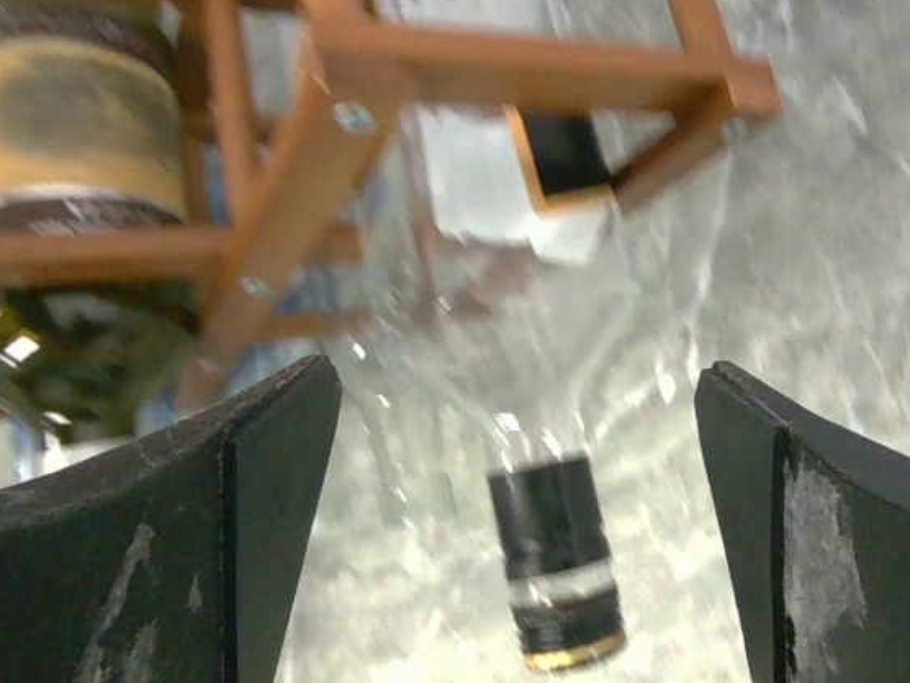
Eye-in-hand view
Should the robot move its gripper left or right to get away from the bottle at (66, 108)? Answer in JSON.
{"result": "right"}

camera-relative depth of the bottle at (66, 108) versus the wine rack at (380, 64): farther or closer? Answer in JSON.
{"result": "farther"}

Based on the image, should the gripper go right or left to line up with the wine rack at (380, 64)? Answer in JSON.
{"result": "left"}

